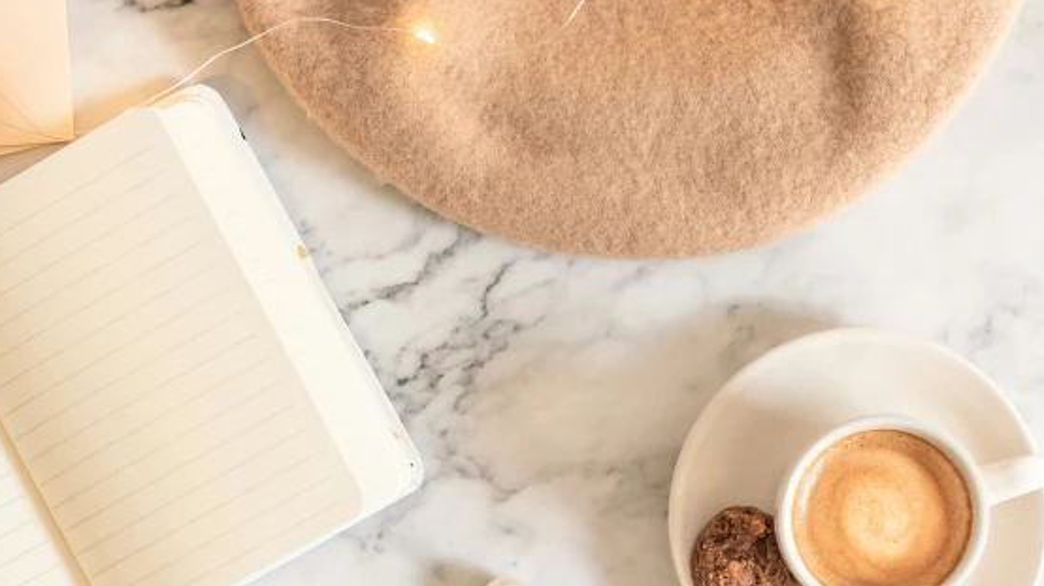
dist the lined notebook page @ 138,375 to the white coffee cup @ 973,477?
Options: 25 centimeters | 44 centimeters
25 centimeters
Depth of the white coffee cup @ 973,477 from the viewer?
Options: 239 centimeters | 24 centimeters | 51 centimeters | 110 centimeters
51 centimeters
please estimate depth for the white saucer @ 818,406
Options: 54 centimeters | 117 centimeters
54 centimeters
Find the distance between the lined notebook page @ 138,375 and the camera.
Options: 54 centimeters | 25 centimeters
54 centimeters
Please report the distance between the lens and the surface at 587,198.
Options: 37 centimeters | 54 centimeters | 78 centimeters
54 centimeters
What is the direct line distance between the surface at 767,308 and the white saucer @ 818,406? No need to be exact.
4 centimeters
